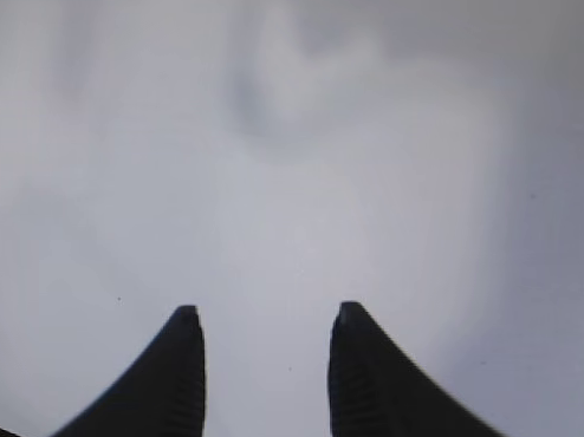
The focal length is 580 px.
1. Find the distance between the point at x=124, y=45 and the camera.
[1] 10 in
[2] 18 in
1
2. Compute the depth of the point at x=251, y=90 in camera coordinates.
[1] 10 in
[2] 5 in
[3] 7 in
1
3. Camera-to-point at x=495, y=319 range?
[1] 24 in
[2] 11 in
2
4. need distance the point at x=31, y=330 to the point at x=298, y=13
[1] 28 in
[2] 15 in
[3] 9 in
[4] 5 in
3
